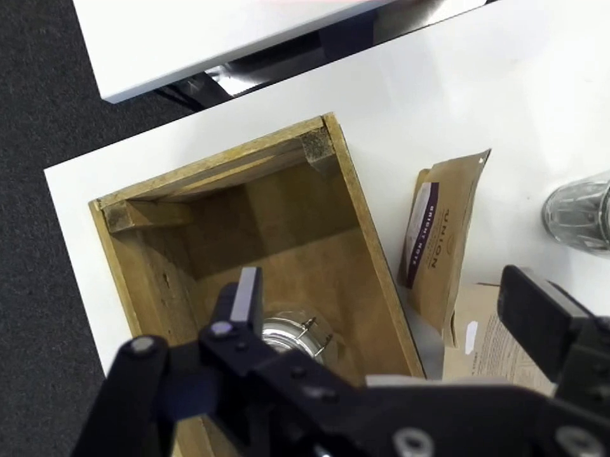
The surface at <31, 288> is at a depth of 53.9 in.
The purple label at <422, 235> has a depth from the camera of 15.1 in.
Measured from the camera, the surface at <66, 226> is 20.3 in away.
The actual distance between the purple label at <422, 235> and the surface at <298, 194> is close to 5.9 in.
Seen from the camera, the surface at <516, 208> lies at a depth of 17.7 in.
